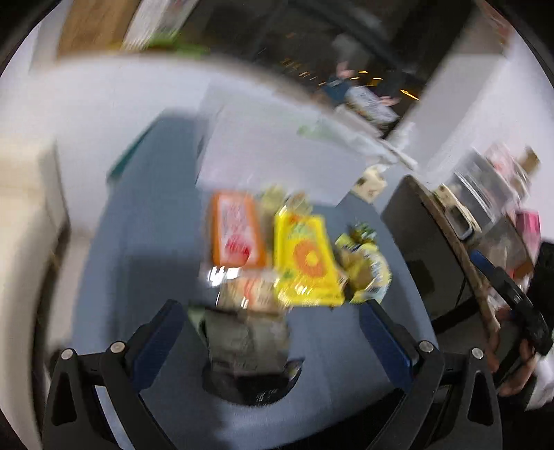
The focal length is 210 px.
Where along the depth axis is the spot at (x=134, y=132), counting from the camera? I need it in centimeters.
41.1
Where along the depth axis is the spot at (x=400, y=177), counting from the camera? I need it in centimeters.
70.3
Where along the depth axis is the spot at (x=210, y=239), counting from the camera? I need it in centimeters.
23.6
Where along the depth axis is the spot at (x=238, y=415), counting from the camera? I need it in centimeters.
13.3
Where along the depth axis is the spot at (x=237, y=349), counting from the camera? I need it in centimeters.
13.1
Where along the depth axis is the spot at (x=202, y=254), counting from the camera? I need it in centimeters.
22.0
